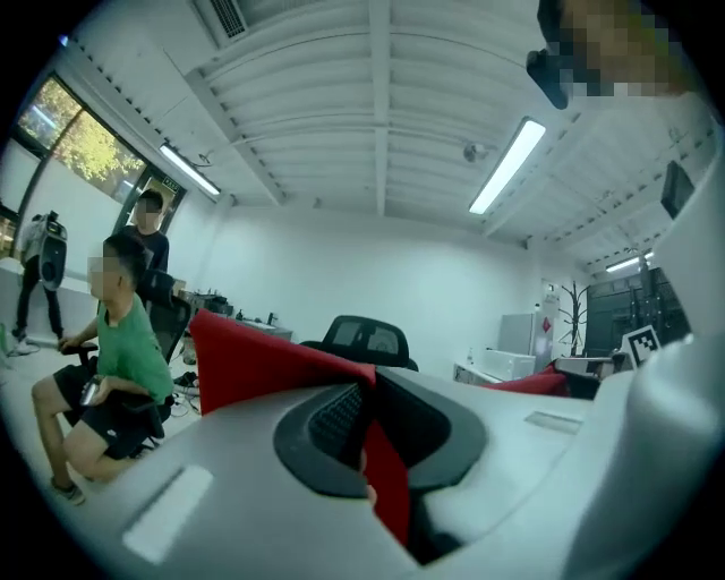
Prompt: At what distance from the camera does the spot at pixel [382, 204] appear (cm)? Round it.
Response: 216

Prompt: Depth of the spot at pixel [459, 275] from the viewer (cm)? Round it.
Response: 216

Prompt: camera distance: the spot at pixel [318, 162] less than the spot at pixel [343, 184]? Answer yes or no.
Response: yes

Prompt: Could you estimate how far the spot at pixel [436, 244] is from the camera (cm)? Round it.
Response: 227

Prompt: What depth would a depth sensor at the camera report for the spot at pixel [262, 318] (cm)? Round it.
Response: 219

